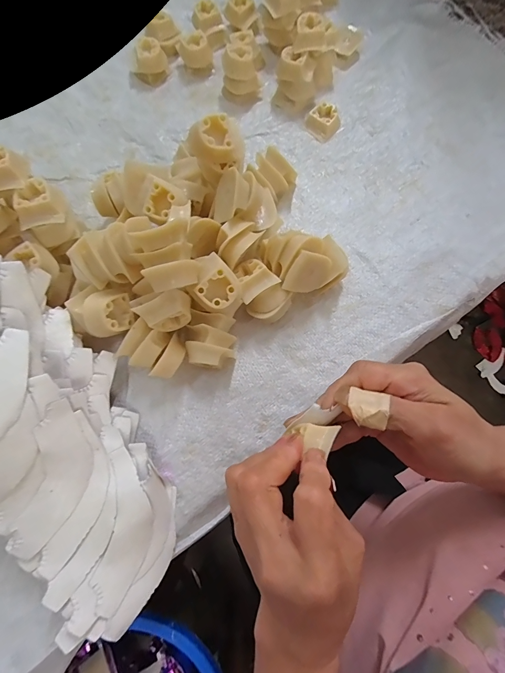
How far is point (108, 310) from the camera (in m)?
0.252
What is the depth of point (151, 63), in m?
0.386
